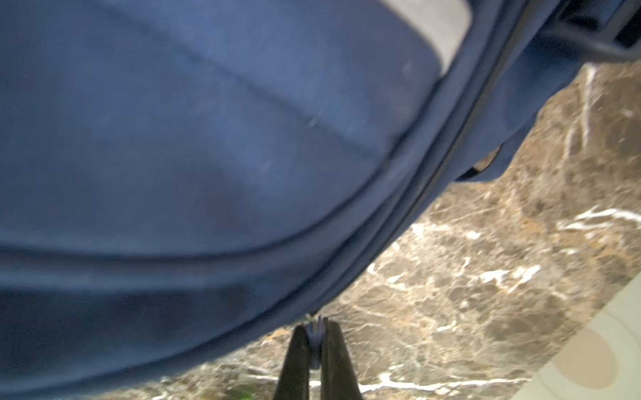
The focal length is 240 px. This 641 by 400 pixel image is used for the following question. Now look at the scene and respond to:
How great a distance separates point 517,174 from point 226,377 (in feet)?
0.850

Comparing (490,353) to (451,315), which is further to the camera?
(490,353)

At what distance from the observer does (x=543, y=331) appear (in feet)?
0.692

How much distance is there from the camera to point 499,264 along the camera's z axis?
17.7cm

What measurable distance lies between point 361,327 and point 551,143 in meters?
0.169

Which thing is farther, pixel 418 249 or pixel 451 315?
pixel 451 315

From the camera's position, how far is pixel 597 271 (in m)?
0.188

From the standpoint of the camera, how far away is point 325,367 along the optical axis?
6.9cm

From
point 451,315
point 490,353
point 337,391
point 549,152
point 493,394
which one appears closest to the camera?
point 337,391

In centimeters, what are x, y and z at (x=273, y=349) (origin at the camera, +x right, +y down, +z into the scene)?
(-3.8, 11.3, 18.9)

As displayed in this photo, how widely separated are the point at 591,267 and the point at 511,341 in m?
0.083

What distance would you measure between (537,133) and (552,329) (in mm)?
177

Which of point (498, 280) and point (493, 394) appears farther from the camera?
point (493, 394)

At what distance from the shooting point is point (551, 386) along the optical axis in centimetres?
27.4

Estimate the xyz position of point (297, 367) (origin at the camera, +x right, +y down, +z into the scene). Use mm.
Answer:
(-7, 45, 68)

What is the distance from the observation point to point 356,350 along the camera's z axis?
0.651ft

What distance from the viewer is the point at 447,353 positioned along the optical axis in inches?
8.30

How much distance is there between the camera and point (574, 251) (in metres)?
0.178

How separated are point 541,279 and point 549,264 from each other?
13mm

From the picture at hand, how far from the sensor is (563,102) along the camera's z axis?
0.135m

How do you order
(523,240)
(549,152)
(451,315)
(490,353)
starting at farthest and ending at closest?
(490,353), (451,315), (523,240), (549,152)

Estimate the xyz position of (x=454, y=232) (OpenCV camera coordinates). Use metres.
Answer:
(0.090, 0.020, 0.162)

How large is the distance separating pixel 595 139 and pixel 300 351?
0.201m
